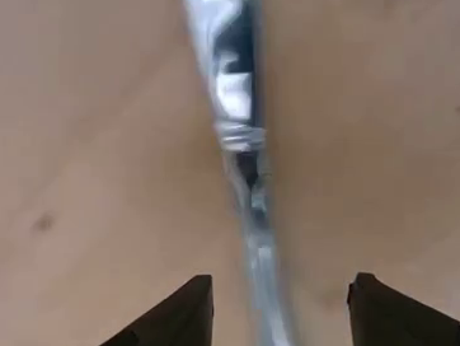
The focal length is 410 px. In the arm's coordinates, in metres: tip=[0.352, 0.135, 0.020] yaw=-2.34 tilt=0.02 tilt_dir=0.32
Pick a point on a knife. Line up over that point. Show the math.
Knife: pixel (248, 196)
Where the gripper would land: (277, 261)
Error right in the picture ~ -0.010 m
Error up in the picture ~ 0.021 m
Picture right, in the arm's axes = (cos(yaw), sin(yaw)) = (cos(-2.34), sin(-2.34)) = (-0.696, -0.718)
Picture up, in the arm's axes = (-sin(yaw), cos(yaw)) = (0.718, -0.696)
Move = error right * picture right + error up * picture up = -0.010 * (-0.696, -0.718) + 0.021 * (0.718, -0.696) = (0.022, -0.007) m
New position = tip + move = (0.352, 0.135) + (0.022, -0.007) = (0.374, 0.128) m
Length of the move = sqrt(0.022**2 + (-0.007)**2) = 0.023 m
Already lined up (within 0.02 m)? 0.023 >= 0.02, so no
